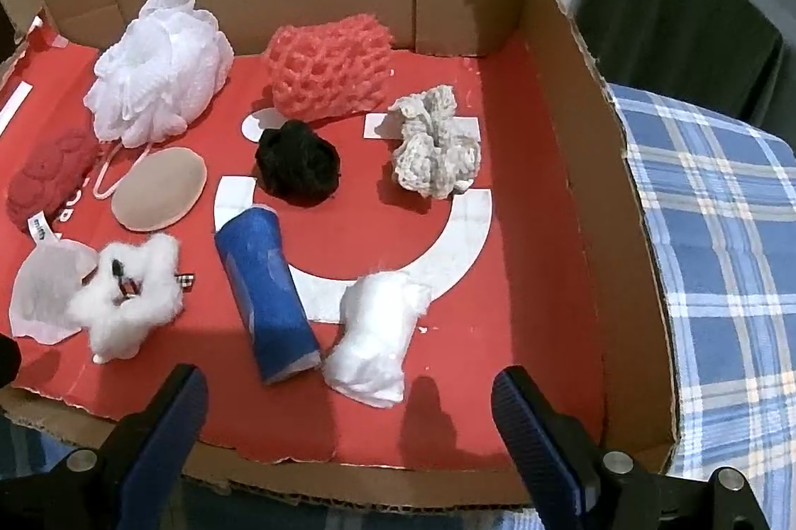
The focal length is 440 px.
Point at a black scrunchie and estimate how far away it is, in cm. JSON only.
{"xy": [298, 161], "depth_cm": 18.8}
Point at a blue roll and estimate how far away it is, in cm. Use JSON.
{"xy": [269, 314], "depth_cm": 16.7}
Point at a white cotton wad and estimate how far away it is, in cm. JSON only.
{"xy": [376, 339], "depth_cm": 15.4}
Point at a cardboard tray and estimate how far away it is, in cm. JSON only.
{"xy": [621, 300], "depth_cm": 11.8}
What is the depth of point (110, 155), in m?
0.245
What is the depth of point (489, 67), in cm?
25.8
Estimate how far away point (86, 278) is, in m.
0.191
